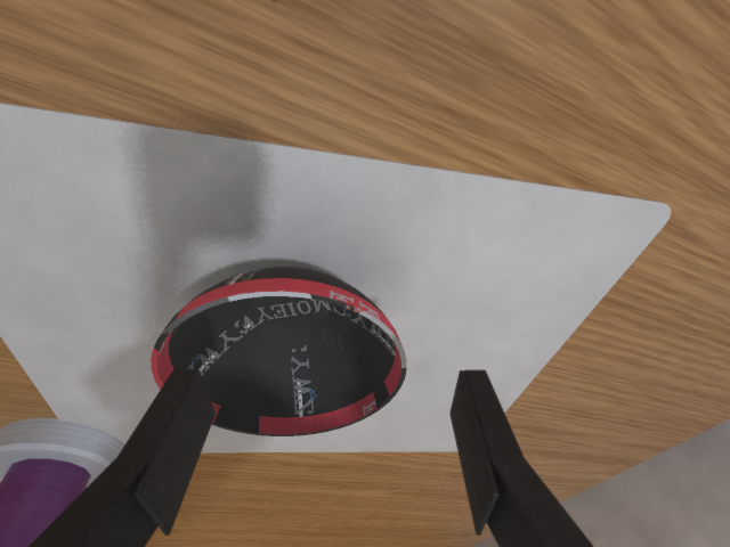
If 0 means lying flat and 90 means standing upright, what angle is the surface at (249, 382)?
56 deg.

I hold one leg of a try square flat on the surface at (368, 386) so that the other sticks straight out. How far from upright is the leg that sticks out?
69 deg.

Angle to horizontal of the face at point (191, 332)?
58 deg.

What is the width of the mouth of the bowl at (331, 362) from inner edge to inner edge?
4.3 inches.

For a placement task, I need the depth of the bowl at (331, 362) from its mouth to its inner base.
1.9 inches.

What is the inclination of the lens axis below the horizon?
49 deg.

